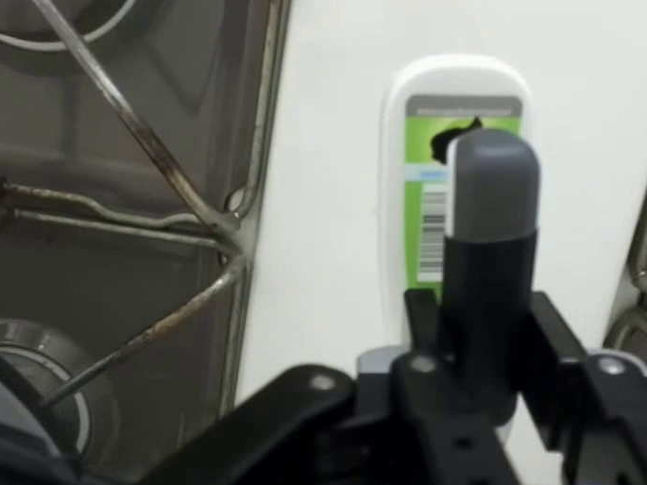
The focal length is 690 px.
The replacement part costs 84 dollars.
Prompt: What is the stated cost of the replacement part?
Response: 84 dollars

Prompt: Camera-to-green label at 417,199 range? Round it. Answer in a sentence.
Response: From where the picture was taken, the green label at 417,199 is about 19 centimetres away.

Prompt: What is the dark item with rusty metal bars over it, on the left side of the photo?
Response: A gas stove

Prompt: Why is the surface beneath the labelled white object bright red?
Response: The surface beneath the labelled white object is white, not bright red.

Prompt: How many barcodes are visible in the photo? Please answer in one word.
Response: One

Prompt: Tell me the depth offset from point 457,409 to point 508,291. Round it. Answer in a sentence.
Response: Compared with point 457,409, point 508,291 is farther from the lens by 5 centimetres.

